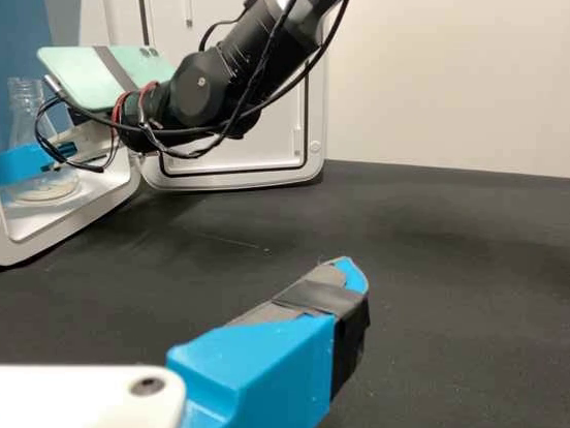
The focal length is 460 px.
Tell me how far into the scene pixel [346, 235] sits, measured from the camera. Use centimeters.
54.0 cm.
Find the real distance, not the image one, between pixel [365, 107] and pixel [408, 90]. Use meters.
0.073 m.
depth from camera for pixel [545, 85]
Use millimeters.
699 mm.
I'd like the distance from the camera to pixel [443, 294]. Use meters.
0.425 m.
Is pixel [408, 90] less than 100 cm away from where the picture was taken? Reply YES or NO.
YES.
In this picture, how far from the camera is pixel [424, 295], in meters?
0.423 m.
